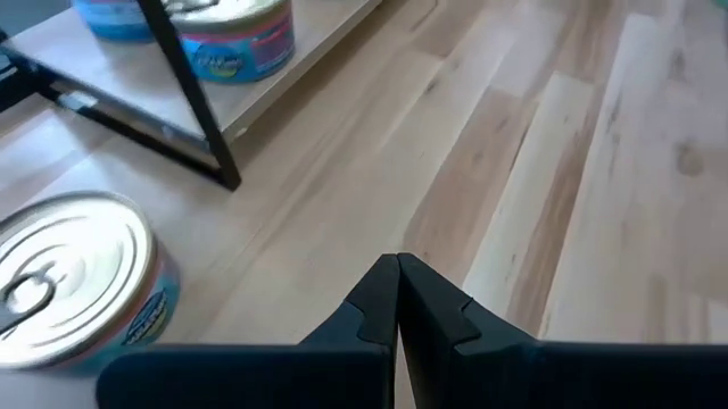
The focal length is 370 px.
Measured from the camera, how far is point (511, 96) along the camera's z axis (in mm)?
297

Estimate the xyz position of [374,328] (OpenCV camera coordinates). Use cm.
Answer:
(0.1, 2.0, 6.2)

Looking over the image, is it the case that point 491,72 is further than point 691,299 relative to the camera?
Yes

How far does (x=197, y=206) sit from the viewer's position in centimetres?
23.2

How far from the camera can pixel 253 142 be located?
0.865 feet

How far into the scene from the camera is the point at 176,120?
21.3cm

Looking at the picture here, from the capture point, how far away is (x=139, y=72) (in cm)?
23.9

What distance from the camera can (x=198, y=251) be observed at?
0.702 ft

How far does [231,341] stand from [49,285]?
0.082 meters

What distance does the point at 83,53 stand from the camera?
0.250m

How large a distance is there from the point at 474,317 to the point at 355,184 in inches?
7.18

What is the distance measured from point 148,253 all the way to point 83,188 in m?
0.115

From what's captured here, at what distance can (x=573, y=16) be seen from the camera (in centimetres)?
36.8

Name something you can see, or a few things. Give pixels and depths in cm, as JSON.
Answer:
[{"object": "pull-tab tin", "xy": [68, 283], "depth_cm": 15.8}]

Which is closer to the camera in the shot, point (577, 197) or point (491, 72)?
point (577, 197)

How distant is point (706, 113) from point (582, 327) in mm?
228

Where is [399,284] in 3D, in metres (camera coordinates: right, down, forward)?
(0.008, 0.017, 0.084)

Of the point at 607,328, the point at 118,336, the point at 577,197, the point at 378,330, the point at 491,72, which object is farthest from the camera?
the point at 491,72
